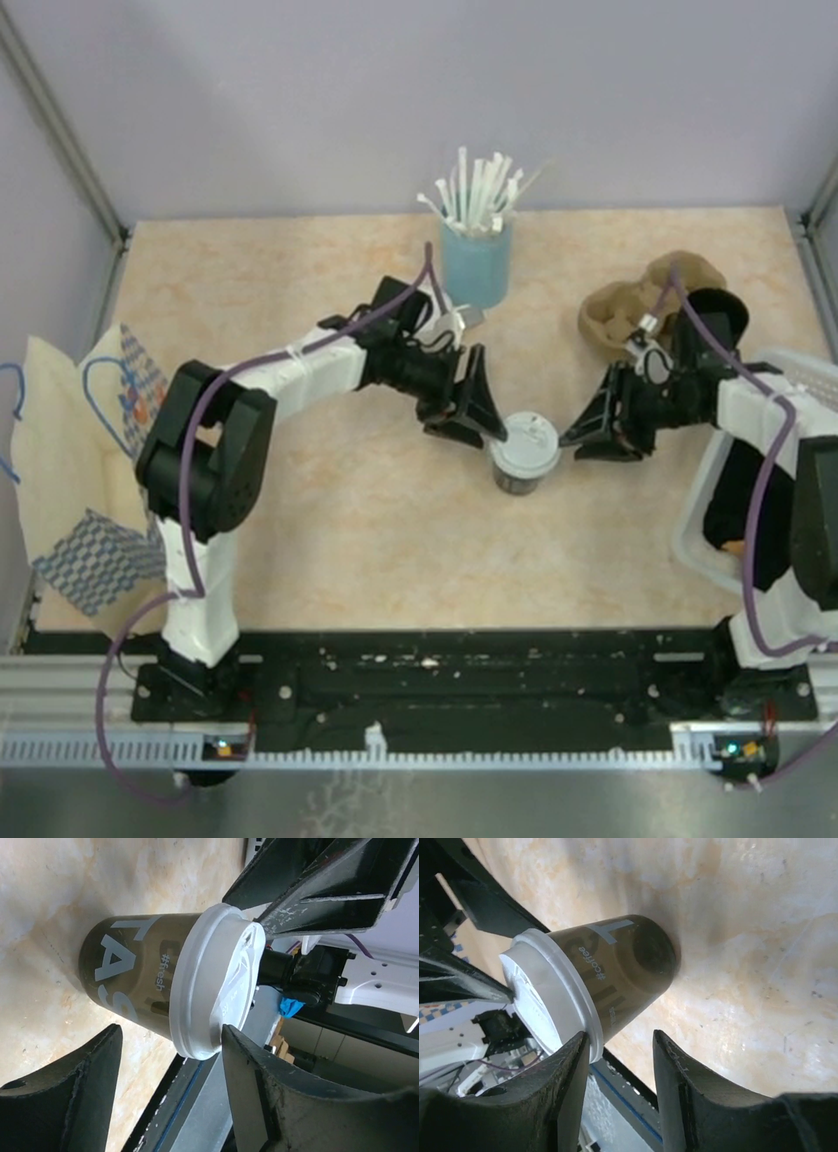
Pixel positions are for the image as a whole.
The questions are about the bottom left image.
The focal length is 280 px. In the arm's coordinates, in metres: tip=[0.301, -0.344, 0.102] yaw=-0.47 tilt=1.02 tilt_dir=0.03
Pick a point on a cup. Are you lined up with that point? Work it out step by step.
Cup: at (128, 972)
Going straight down, the gripper lands at: (171, 1031)
Error right in the image ~ 0.007 m (measured in the arm's xy plane; from this camera angle, the point appears left of the landing spot)
Error up in the image ~ 0.023 m
Image right, in the arm's axes = (cos(yaw), sin(yaw)) = (cos(-0.47), sin(-0.47)) = (0.892, -0.453)
Image up, in the arm's axes = (-sin(yaw), cos(yaw)) = (0.453, 0.892)
Move = error right * image right + error up * image up = 0.007 * (0.892, -0.453) + 0.023 * (0.453, 0.892) = (0.017, 0.017) m
Target = tip + move = (0.301, -0.344) + (0.017, 0.017) = (0.318, -0.327) m
Length of the move = sqrt(0.017**2 + 0.017**2) = 0.024 m
Lined up (within 0.02 m)? 0.024 >= 0.02, so no
